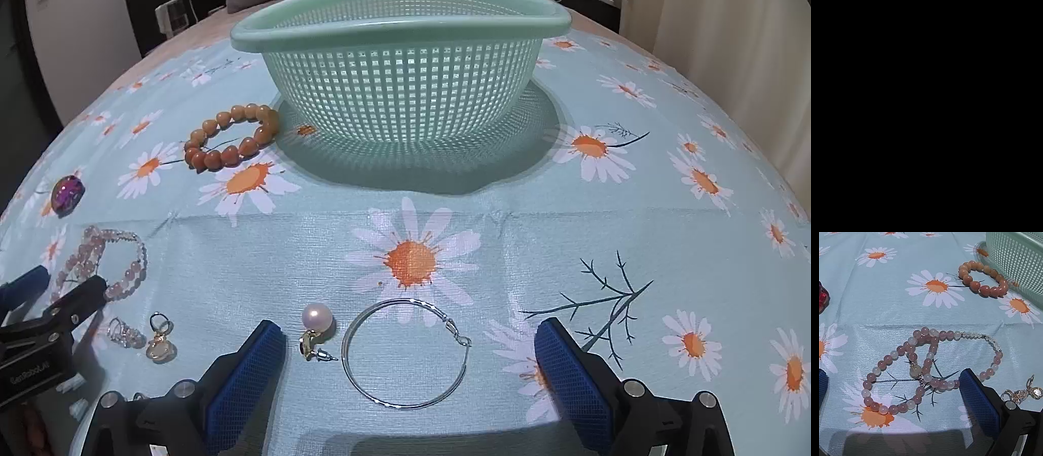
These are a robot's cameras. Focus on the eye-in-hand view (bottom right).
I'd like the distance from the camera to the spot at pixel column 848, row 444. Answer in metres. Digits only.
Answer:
0.073
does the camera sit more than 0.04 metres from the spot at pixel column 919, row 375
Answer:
Yes
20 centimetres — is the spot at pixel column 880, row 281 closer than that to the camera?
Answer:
Yes
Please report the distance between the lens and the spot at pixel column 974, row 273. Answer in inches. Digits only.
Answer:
7.8
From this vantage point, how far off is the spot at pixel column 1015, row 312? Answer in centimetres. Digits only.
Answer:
16.1
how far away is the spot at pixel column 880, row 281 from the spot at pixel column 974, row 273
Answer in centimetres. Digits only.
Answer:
12.4
